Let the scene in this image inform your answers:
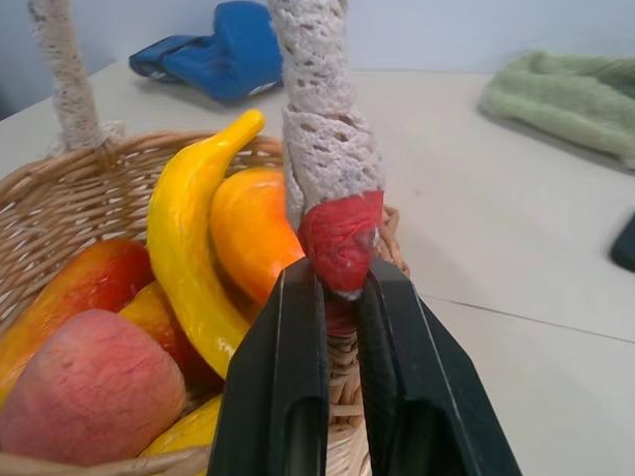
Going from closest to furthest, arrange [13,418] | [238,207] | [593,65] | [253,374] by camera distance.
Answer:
[253,374], [13,418], [238,207], [593,65]

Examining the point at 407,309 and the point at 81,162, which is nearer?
the point at 407,309

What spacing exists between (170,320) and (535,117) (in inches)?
15.16

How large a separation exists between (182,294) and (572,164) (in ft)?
1.119

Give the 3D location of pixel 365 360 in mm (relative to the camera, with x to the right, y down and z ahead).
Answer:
(9, 22, 74)

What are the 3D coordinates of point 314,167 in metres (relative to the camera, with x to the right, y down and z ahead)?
(-0.001, -0.014, 0.079)

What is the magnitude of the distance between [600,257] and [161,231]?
274 millimetres

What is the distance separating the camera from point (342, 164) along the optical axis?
79 millimetres

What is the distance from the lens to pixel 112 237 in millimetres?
235

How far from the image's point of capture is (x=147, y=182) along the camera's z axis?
0.801ft

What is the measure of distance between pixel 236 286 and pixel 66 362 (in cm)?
6.9

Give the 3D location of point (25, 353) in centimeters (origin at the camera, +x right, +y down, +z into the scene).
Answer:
(-12.5, 5.0, 17.2)

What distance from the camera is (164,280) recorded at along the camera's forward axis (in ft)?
0.575

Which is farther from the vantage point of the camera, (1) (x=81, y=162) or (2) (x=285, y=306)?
(1) (x=81, y=162)

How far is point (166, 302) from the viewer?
0.192 m

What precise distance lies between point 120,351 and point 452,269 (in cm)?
20.9

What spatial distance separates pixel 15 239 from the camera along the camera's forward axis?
0.212 metres

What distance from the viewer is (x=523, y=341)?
0.755ft

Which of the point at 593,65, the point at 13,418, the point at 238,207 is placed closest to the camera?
the point at 13,418

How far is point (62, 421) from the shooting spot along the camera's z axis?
129mm

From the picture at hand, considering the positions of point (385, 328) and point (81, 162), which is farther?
point (81, 162)

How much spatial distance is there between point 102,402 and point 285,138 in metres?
0.112

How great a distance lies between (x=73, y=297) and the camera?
19.2cm
